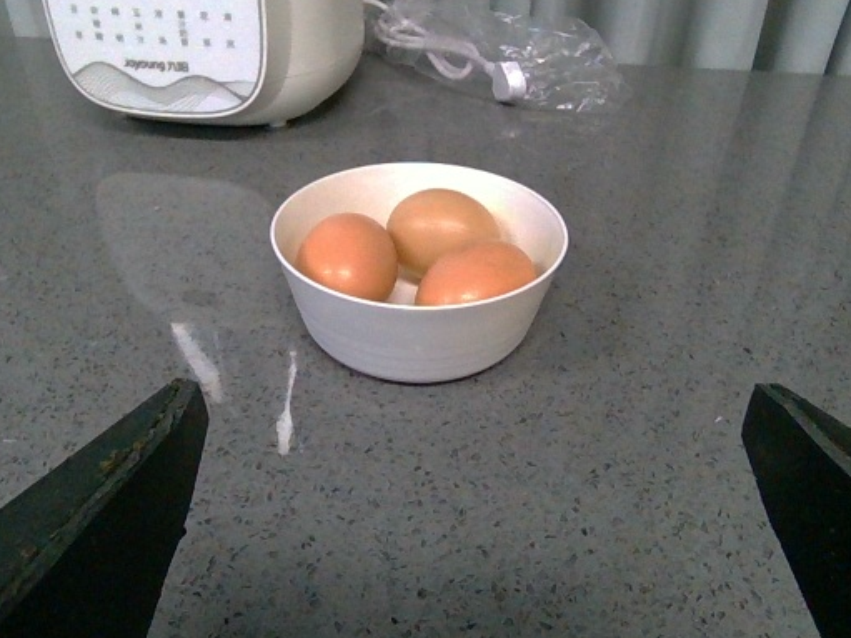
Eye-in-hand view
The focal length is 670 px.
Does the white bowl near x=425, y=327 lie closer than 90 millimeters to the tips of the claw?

Nope

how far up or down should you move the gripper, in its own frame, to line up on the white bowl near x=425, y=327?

64 millimeters down

